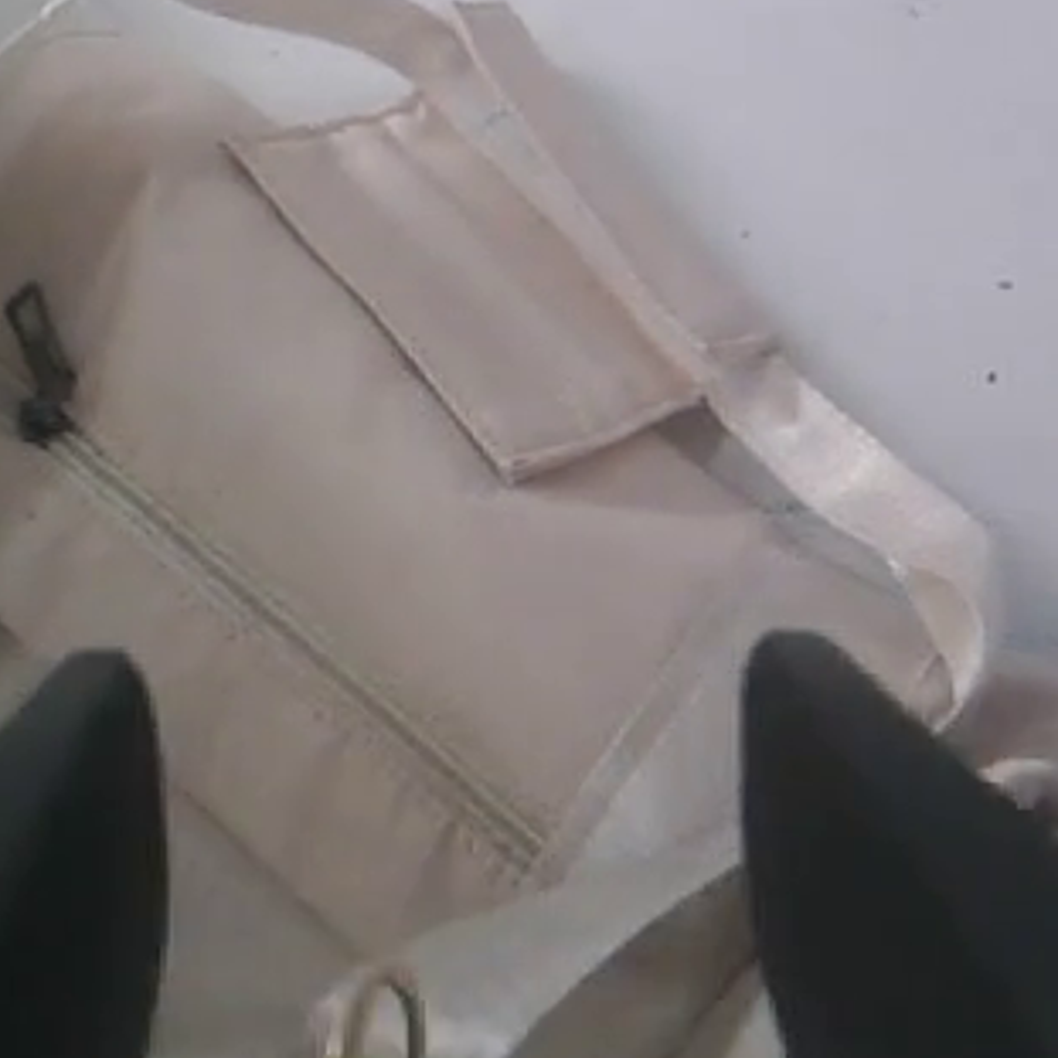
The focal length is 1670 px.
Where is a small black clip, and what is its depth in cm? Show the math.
Pixel: (45, 416)
Edge pixels: (33, 283), (52, 441)
Apparent span = √((52 - 33)² + (441 - 283)²) = 159 px
True span ≈ 3.4 cm
Distance = focal length × true span / apparent span = 1670 × 3.4 / 159 = 35.7 cm
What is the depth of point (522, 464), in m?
0.33
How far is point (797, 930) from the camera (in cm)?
10.5
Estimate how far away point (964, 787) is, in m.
0.09
